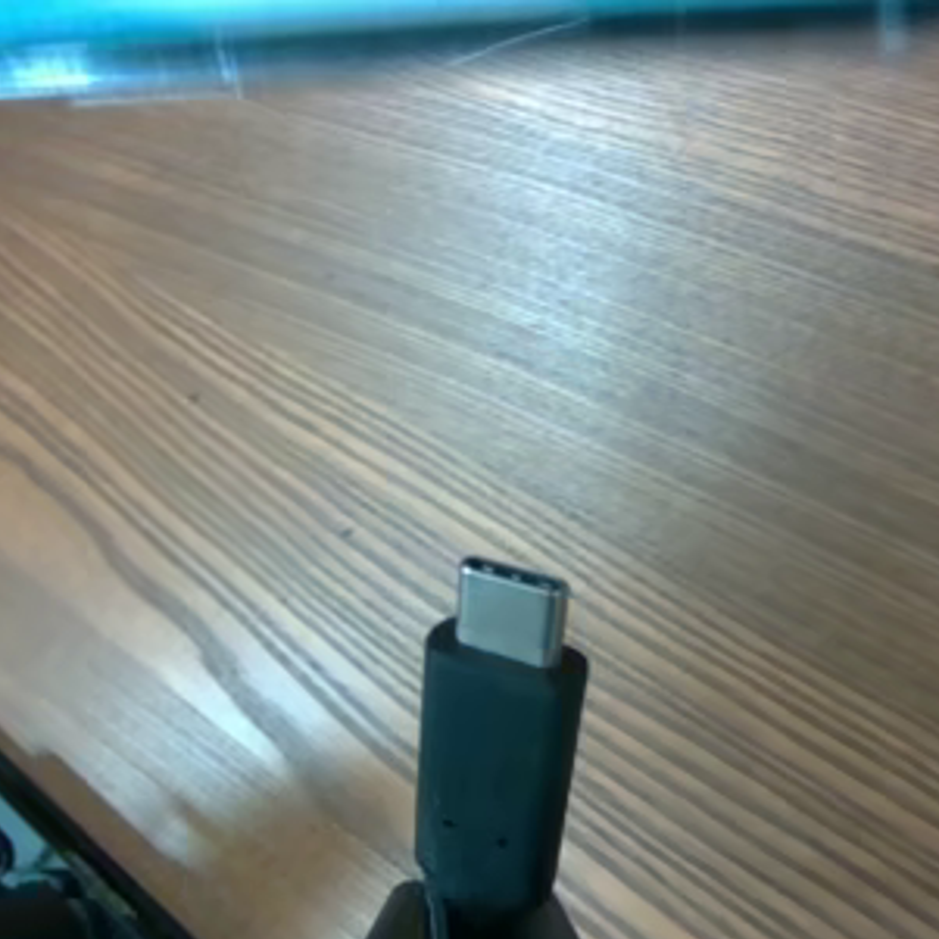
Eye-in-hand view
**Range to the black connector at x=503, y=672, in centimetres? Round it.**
8 cm

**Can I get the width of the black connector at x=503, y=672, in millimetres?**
12 mm

